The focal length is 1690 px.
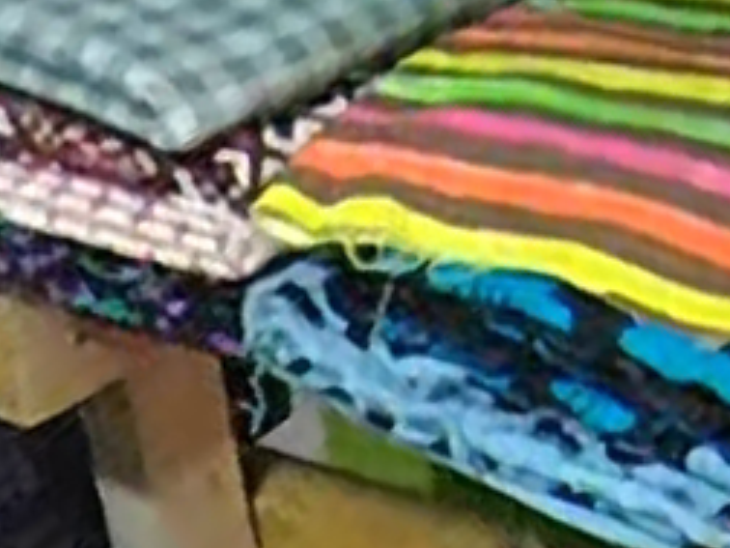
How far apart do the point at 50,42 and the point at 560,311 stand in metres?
0.198

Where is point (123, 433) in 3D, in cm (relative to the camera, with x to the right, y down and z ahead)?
(-11.0, 7.3, 78.8)

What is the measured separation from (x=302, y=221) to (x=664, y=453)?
0.126 metres

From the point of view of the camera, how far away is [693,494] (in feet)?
1.487

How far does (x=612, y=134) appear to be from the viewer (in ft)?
1.636

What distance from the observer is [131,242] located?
0.580 m

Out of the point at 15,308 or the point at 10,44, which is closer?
the point at 10,44

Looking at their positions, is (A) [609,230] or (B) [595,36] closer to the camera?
(A) [609,230]

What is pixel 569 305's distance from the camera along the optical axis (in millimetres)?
454

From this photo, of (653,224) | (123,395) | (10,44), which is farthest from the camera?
(123,395)

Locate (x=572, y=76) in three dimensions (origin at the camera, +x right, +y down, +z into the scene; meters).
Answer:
(0.065, -0.062, 0.532)

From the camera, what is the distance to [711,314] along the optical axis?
0.443m

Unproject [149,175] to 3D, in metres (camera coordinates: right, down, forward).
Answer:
(-0.069, -0.032, 0.559)

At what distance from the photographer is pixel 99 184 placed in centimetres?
58.1

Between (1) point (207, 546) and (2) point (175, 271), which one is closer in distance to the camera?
(2) point (175, 271)

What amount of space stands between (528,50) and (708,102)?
78 mm

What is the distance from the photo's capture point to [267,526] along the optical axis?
0.831 meters

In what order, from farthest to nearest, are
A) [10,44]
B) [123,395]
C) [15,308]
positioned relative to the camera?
1. [123,395]
2. [15,308]
3. [10,44]

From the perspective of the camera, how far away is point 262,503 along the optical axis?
0.828m

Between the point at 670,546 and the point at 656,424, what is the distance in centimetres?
3.7

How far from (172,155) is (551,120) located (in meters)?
0.120

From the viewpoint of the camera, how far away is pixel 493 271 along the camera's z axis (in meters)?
0.466

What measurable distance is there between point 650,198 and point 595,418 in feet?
0.210
